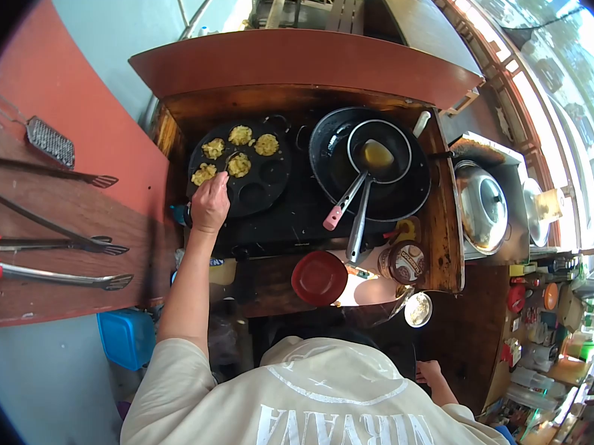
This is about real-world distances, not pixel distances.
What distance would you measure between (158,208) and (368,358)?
605mm

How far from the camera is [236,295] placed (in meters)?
0.67

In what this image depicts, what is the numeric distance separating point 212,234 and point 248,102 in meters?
0.38

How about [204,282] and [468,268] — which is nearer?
[204,282]

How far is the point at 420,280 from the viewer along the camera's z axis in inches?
25.65

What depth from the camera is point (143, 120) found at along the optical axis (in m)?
0.55

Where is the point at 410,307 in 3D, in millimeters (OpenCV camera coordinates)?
(359, 271, 638)

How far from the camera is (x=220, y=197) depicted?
17.46 inches

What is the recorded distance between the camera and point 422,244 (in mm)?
656

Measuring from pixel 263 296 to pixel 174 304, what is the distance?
0.33 metres

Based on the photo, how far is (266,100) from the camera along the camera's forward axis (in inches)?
22.47

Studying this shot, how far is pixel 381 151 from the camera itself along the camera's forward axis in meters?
0.61

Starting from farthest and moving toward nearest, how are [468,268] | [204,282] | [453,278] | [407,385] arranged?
[468,268] > [453,278] > [204,282] > [407,385]

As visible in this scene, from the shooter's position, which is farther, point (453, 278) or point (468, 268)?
point (468, 268)

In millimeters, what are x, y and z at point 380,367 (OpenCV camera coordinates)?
(144, 256, 330)

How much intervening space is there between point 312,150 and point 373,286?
0.46 m

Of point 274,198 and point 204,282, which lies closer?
point 204,282

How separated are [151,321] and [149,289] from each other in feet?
0.27

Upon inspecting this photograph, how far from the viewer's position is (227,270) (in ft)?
2.18

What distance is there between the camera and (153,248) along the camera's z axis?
500mm

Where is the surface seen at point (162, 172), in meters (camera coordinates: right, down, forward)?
(-0.368, -0.140, 0.543)

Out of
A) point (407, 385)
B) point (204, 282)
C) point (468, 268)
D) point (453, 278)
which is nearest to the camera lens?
point (407, 385)

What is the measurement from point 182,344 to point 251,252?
14.34 inches
